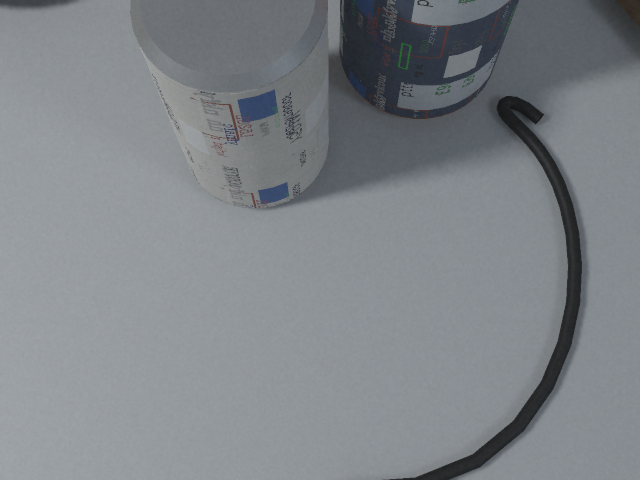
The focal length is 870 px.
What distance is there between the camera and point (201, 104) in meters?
0.292

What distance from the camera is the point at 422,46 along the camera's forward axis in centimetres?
33.9

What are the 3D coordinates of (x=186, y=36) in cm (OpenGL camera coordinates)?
(-4.3, 6.6, -28.2)

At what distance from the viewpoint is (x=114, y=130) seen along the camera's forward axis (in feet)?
1.331

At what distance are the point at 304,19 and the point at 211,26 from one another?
0.100 ft

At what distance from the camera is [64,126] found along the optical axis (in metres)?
0.407

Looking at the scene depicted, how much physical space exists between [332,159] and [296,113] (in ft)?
0.289

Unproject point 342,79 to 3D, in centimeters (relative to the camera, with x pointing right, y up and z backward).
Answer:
(1.1, 7.6, -41.2)

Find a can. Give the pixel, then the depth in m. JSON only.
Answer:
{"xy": [242, 91], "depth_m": 0.281}

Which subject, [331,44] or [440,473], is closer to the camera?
[440,473]

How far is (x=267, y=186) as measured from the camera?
0.365m

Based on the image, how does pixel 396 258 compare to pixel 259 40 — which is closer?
pixel 259 40

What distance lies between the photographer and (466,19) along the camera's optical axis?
1.054ft

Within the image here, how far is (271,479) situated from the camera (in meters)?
0.359

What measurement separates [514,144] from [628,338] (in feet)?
0.329

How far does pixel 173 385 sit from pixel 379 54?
164 millimetres

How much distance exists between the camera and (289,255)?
0.387m

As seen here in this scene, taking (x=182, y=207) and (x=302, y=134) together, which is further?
(x=182, y=207)
